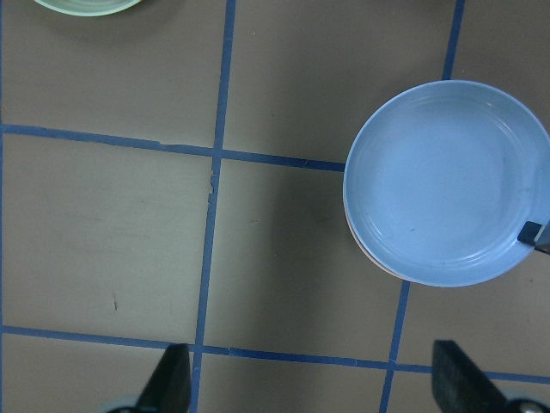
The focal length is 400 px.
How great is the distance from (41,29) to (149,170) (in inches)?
7.27

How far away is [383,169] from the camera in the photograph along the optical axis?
0.45 m

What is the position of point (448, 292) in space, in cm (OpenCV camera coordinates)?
(20.8, 10.7, 48.8)

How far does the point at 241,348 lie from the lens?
49.3cm

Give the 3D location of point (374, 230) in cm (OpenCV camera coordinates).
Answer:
(10.9, 2.8, 45.5)

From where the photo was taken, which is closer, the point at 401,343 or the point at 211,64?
the point at 211,64

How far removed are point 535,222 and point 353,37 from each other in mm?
277

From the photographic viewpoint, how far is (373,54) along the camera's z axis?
436mm

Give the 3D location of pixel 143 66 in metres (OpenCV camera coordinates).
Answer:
(-0.148, -0.151, 0.432)

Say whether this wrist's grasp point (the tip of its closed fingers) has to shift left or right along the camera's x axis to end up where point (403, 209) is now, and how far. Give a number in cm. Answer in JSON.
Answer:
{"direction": "right", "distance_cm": 13.2}

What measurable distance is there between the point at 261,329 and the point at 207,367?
0.276ft

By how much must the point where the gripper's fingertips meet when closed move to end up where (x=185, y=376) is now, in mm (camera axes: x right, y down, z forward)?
(-45, 2, -19)

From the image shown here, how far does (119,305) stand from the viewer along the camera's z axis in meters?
0.48

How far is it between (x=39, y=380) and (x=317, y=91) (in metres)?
0.49

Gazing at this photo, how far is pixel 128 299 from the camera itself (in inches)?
18.82

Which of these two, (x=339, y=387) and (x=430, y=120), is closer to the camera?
(x=430, y=120)

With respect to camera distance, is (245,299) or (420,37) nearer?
(420,37)

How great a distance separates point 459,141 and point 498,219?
9.9 centimetres

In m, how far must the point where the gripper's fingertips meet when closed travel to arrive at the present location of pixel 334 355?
0.37

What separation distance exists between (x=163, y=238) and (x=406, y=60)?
0.34 metres

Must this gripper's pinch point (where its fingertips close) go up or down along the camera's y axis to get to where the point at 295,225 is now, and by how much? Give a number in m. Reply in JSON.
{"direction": "up", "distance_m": 0.035}

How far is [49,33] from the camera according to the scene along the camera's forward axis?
0.42m

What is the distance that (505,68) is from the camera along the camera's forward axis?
0.44m

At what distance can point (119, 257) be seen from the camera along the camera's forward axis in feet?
1.54

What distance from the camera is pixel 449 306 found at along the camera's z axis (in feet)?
1.61
